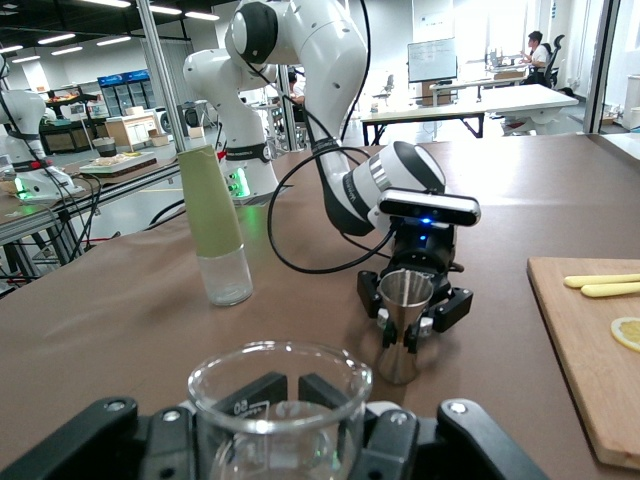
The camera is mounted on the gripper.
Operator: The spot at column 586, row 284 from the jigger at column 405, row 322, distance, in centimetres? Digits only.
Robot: 28.3
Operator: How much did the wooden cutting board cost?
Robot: The photo can't show what the cutting board cost.
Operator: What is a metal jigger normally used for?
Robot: Measuring liquid for drinks.
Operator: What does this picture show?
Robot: A white robot arm works at a brown table in a bright lab, with its gripper around a metal jigger, while a clear glass sits in the near gripper and a cutting board lies to the right.
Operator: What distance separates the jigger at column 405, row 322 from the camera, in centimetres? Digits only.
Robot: 35.7
